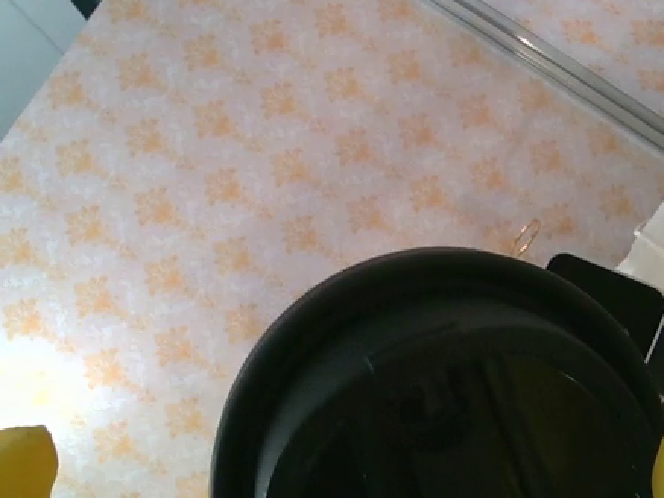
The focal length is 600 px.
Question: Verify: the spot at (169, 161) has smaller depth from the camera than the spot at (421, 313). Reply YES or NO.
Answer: NO

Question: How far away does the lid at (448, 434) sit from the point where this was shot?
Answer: approximately 9.5 cm

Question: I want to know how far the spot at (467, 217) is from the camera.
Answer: approximately 83.2 cm

